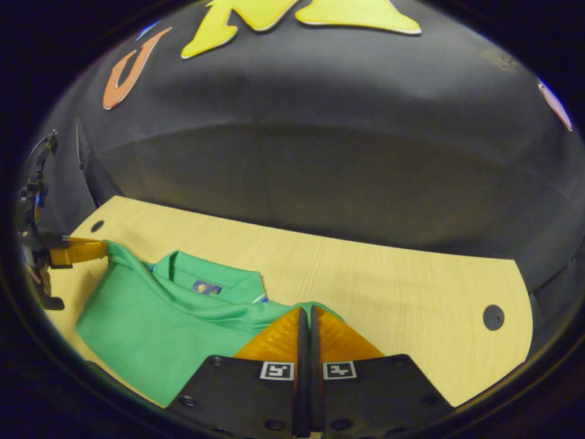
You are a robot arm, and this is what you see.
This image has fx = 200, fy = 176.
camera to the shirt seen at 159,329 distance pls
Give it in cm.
15.4

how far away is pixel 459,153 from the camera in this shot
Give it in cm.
15.3

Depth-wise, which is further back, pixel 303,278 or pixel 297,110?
pixel 303,278

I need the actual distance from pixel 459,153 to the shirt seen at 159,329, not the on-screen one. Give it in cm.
42.8

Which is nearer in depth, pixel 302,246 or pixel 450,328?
pixel 450,328

